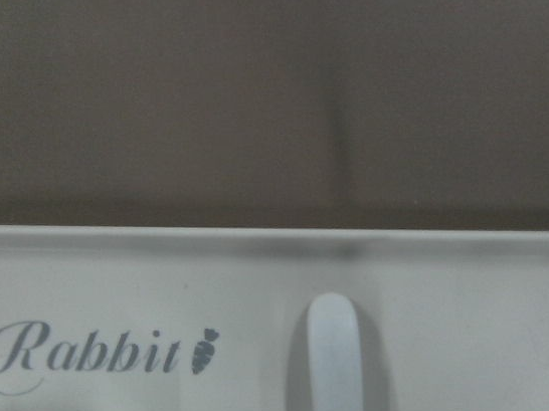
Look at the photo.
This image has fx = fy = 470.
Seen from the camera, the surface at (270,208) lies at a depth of 16.6 cm.
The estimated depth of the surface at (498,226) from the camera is 16.3 cm.
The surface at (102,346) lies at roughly 16.9 cm from the camera.
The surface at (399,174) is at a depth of 16.4 cm.
